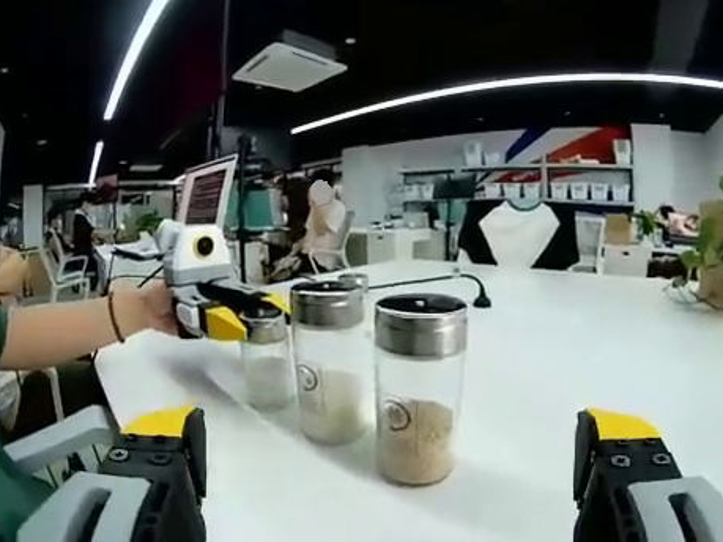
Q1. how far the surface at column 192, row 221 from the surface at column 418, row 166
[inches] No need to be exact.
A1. ~199 in.

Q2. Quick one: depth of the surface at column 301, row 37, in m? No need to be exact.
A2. ~2.47 m.

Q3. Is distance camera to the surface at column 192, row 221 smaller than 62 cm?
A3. No.

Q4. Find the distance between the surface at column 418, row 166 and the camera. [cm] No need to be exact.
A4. ~549 cm.

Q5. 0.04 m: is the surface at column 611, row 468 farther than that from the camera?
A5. Yes.

